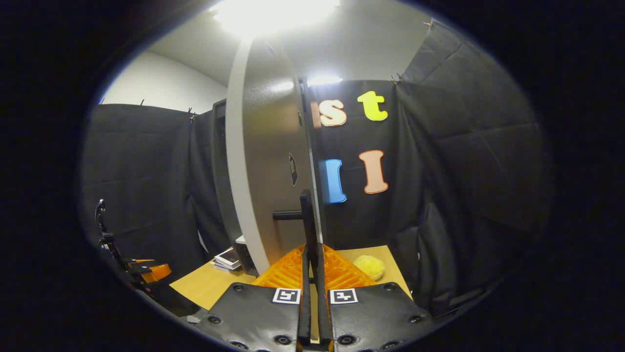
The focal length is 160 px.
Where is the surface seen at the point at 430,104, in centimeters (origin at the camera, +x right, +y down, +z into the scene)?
(63.8, -46.4, 57.5)

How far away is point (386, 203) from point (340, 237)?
42.6cm

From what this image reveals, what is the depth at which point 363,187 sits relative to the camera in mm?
981

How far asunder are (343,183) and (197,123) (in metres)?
1.450

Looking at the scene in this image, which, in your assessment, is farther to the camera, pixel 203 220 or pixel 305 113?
pixel 203 220

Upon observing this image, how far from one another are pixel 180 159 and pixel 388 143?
64.74 inches

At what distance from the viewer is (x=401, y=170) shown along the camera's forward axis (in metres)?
0.948

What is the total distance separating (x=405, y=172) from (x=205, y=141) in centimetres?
164.5

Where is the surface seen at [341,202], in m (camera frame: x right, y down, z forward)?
(0.174, 0.160, 0.962)

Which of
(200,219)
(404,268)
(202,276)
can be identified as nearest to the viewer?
(202,276)

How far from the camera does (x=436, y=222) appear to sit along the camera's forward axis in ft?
2.357

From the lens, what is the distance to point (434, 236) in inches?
27.44

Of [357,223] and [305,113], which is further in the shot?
[357,223]

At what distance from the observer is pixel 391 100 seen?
94.7 cm

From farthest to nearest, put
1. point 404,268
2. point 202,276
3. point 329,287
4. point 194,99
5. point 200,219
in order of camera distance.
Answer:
point 194,99 → point 200,219 → point 404,268 → point 202,276 → point 329,287

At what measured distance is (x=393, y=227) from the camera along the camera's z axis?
38.69 inches

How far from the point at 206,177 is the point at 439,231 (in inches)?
69.27

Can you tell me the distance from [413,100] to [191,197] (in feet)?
6.186

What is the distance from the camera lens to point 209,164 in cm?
110.3

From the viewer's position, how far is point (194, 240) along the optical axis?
0.947 metres

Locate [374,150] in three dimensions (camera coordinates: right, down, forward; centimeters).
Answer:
(40.7, -22.0, 97.0)

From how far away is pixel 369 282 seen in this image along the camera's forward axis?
0.065 m

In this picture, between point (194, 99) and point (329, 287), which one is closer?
point (329, 287)
